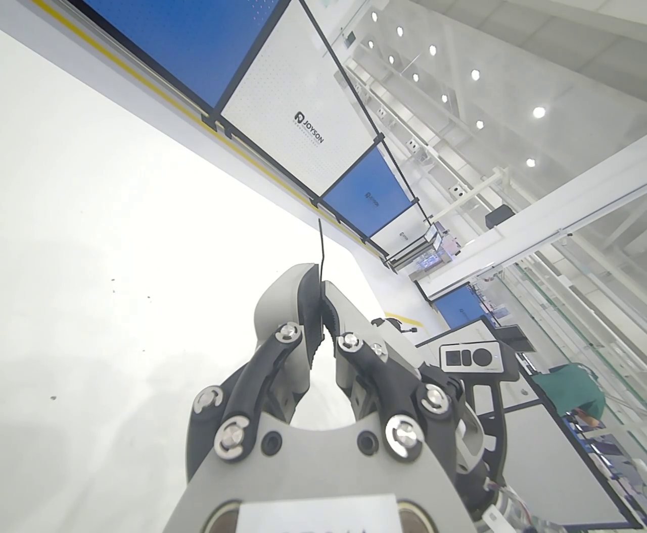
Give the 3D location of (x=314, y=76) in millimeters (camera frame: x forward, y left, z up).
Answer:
(1666, 27, 1501)

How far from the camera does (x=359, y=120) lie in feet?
6.809

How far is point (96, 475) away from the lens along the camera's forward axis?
12.7cm

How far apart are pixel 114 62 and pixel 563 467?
2903 mm

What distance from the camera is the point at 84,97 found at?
0.879ft

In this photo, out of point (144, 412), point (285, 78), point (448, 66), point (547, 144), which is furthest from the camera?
point (448, 66)

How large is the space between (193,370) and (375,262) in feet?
11.581

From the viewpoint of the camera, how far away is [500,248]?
150.55 inches

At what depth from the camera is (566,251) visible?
3892mm

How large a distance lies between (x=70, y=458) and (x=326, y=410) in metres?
0.246

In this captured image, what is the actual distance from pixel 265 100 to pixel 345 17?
4358 mm

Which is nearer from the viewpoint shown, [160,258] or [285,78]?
[160,258]

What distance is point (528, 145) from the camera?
3651 millimetres

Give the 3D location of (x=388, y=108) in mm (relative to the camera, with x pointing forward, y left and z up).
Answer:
(5202, -1620, 3929)

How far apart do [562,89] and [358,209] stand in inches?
118.98

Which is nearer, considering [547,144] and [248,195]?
[248,195]

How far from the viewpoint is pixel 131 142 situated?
288 mm

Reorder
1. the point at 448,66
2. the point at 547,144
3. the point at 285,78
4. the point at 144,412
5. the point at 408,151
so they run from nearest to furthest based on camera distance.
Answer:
the point at 144,412 < the point at 285,78 < the point at 547,144 < the point at 448,66 < the point at 408,151

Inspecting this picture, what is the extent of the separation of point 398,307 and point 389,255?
5.025 ft

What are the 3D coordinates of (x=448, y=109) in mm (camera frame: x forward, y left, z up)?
(4618, -2656, 3490)

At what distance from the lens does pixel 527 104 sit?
3265 millimetres

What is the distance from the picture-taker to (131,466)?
5.56 inches

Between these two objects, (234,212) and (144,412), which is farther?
(234,212)
